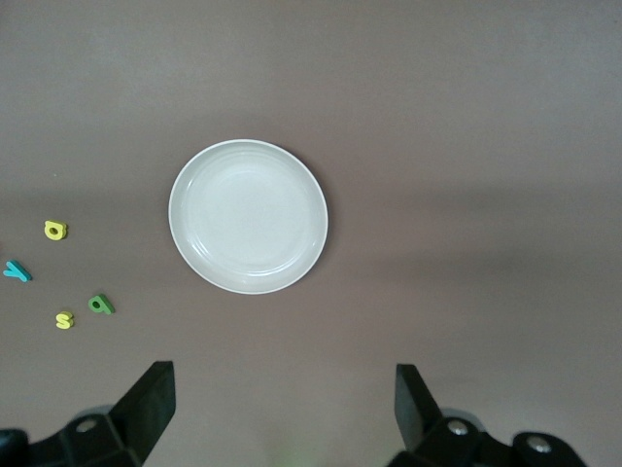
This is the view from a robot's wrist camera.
How wide must the gripper open to fit around the beige plate? -> 19.9 cm.
Not the pixel distance, the real one: how far is the yellow looped letter at (x=54, y=230) from the beige plate at (x=248, y=216)? -> 26.9 cm.
